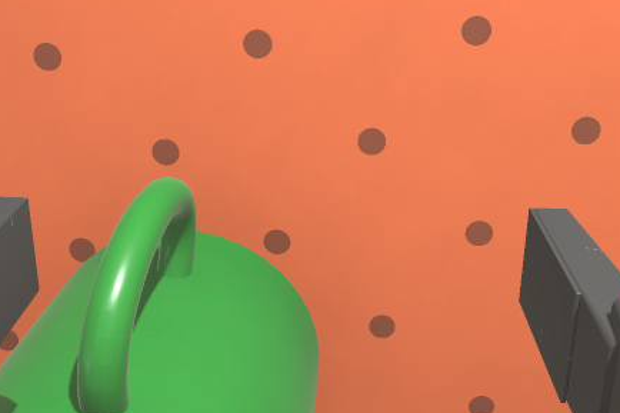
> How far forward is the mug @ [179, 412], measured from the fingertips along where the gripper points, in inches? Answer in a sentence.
The forward offset of the mug @ [179, 412] from the gripper's fingertips along the approach axis is 0.6 inches.
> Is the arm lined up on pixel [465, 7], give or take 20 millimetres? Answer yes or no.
No.
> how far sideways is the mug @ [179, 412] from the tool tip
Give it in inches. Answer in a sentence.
To line the gripper up with the mug @ [179, 412], it needs to move 0.9 inches to the left.
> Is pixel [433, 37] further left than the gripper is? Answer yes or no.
No.
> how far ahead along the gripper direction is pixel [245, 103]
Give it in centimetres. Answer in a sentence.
Pixel [245, 103] lies ahead of the gripper tips, along the gripper axis, by 10.0 centimetres.
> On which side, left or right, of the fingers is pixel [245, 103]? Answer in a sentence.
Aligning the TCP with pixel [245, 103] requires a shift to the left.
